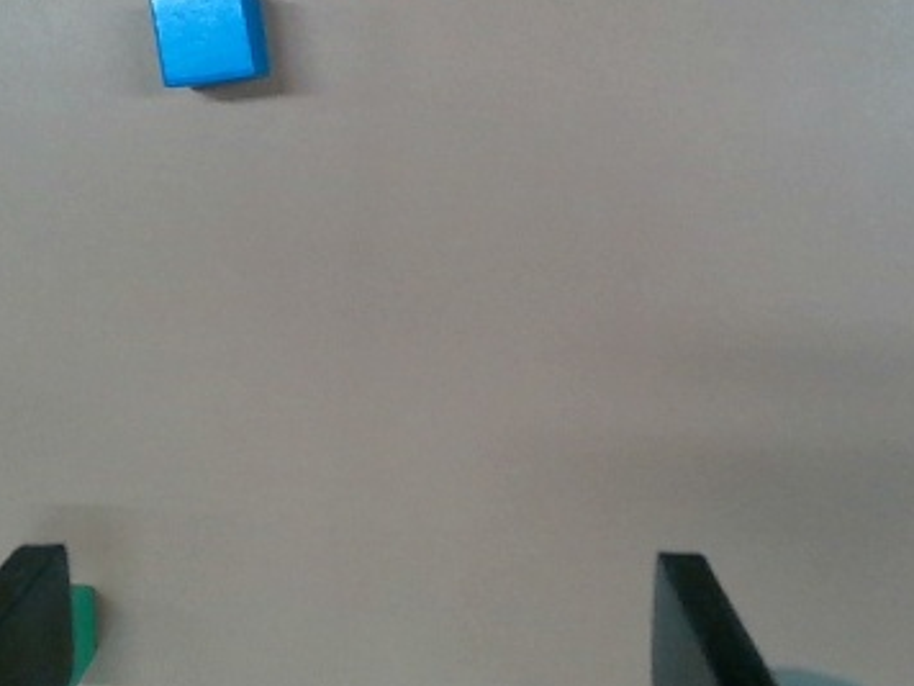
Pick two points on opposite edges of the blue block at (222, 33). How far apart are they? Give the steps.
Actual span ≈ 5.7 cm
Opposite edges: (156, 43), (263, 28)
Apparent span = sqrt((263 - 156)^2 + (43 - 28)^2) = 108 px
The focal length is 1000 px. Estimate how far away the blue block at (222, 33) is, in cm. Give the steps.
Depth = focal length * actual span / apparent span = 1000 * 5.7 / 108 = 52.8 cm
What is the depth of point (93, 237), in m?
0.584
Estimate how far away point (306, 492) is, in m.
0.602
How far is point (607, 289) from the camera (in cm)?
58.4
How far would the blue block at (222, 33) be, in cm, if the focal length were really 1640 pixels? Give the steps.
Depth = focal length * actual span / apparent span = 1640 * 5.7 / 108 = 86.6 cm
